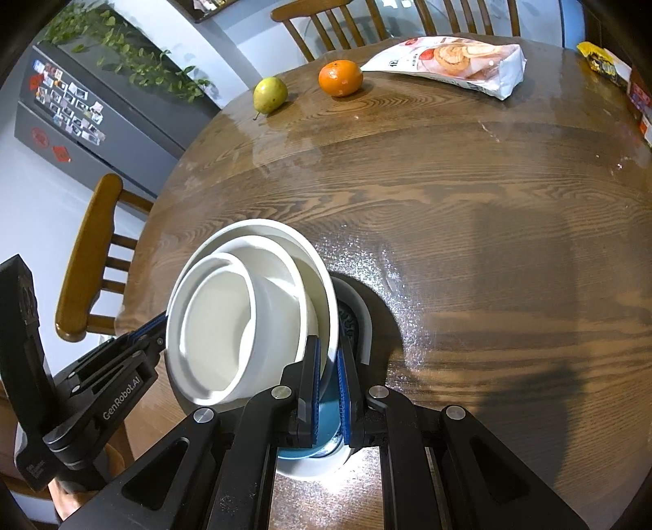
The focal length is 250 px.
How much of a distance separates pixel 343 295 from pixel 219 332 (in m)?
0.09

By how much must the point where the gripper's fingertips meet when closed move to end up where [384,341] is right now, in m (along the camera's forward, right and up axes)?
(0.039, 0.041, -0.007)

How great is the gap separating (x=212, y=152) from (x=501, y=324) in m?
0.49

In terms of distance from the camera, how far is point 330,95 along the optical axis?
11.79 inches

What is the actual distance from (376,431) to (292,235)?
0.10 meters

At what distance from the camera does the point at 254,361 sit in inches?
4.20

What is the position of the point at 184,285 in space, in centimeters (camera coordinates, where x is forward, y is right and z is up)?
(14.5, -9.1, -0.4)

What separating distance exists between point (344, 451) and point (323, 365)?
8.0 centimetres

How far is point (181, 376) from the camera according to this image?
0.437ft

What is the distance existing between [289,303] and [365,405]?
0.07 m

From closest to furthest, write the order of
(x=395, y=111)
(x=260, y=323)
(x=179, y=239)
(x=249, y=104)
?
(x=260, y=323), (x=395, y=111), (x=179, y=239), (x=249, y=104)

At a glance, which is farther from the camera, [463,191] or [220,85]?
[220,85]

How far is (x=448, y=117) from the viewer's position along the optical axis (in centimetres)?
20.4

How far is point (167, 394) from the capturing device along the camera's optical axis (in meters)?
0.24

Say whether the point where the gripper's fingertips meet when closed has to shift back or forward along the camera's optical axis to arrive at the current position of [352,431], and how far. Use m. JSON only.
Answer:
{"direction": "back", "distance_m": 0.064}

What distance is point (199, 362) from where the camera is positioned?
0.15 meters

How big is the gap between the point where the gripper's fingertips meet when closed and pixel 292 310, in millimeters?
27

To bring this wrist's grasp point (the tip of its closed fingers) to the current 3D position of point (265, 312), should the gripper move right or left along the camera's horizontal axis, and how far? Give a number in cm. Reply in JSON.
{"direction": "left", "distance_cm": 2.8}

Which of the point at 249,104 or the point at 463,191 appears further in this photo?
the point at 249,104

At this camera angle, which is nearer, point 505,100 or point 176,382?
point 176,382

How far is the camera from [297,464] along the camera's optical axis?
0.15m

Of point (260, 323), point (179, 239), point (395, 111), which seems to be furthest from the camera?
point (179, 239)

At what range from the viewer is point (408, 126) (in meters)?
0.22

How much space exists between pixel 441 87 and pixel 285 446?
1.218 feet

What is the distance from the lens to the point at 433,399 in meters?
0.14

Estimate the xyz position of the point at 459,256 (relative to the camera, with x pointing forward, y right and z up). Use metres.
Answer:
(0.163, 0.099, 0.017)

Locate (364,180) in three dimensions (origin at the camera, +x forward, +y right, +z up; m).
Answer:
(0.220, 0.038, 0.092)
